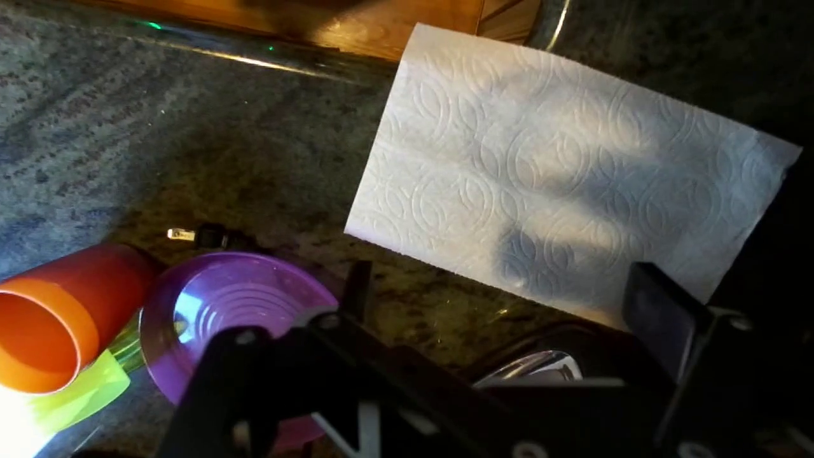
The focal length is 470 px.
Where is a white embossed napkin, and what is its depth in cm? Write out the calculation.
Position in the image: (549, 175)
Edge pixels: (382, 120), (740, 248)
Size in pixels = √((740 − 382)² + (248 − 120)²) = 380 px
Real size ≈ 28.3 cm
Distance from the camera = focal length × real size / size in pixels = 470 × 28.3 / 380 = 35.0 cm
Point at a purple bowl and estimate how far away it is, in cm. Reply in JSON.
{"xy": [224, 290], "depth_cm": 37.9}
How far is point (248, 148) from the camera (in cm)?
34.6
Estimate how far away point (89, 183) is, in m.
0.360
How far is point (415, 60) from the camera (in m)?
0.316
